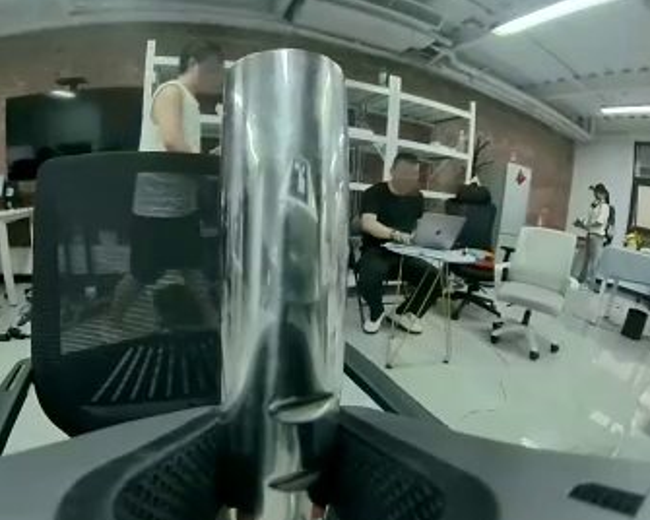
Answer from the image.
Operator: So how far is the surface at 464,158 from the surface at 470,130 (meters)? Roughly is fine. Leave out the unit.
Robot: 0.3
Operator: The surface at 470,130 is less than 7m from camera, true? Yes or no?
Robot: yes
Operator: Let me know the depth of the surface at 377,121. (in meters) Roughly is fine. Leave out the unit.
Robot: 3.1
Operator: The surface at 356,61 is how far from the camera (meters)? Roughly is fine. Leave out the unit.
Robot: 2.9
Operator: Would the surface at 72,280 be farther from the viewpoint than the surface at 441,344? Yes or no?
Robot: no
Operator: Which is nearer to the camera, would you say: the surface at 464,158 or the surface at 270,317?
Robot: surface at 270,317
